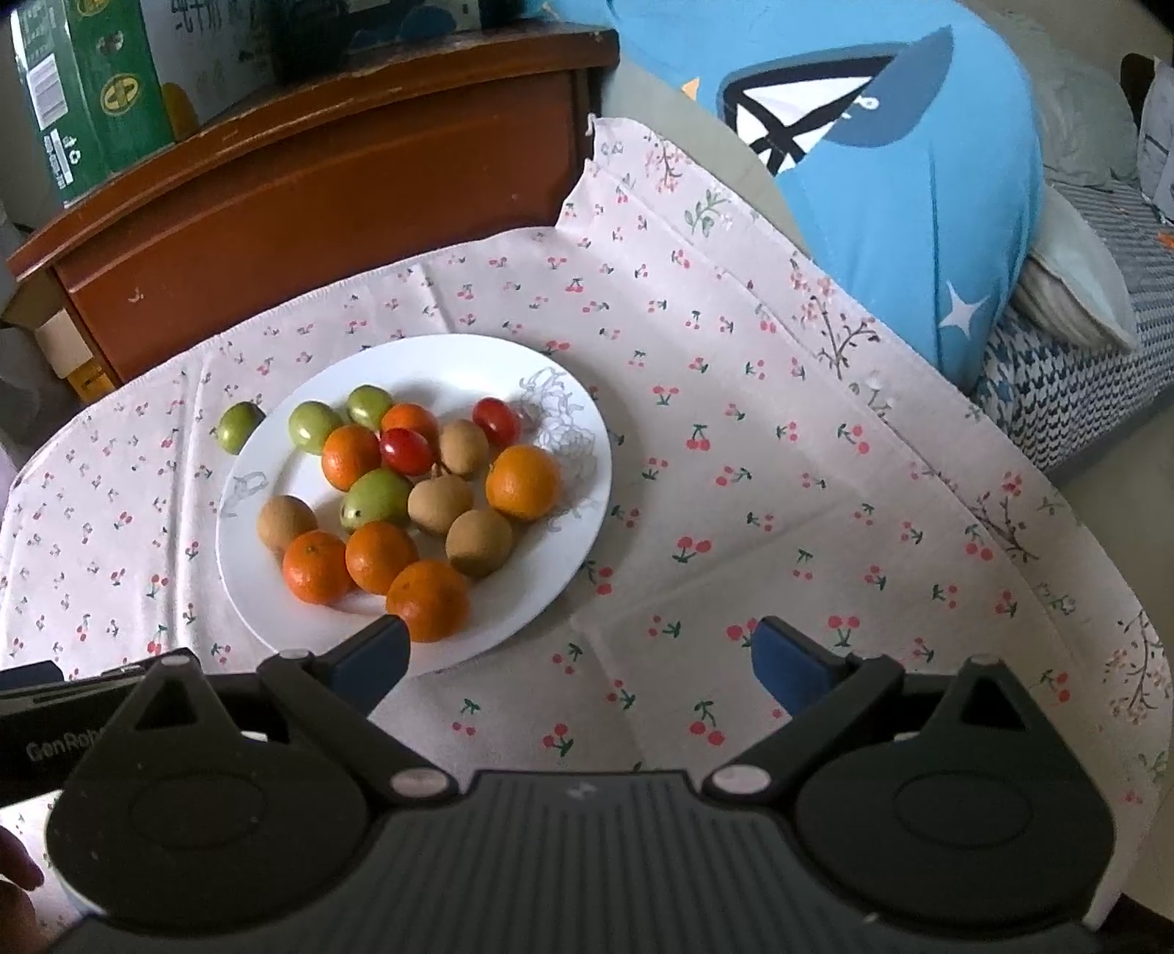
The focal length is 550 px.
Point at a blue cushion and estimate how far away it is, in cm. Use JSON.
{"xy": [896, 162], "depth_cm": 15.2}
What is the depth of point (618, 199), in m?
0.35
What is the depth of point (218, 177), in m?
0.27
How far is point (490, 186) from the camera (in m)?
0.37
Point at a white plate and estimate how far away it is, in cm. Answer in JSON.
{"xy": [573, 470], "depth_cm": 25.0}
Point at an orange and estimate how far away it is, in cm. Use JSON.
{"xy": [428, 600], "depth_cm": 18.8}
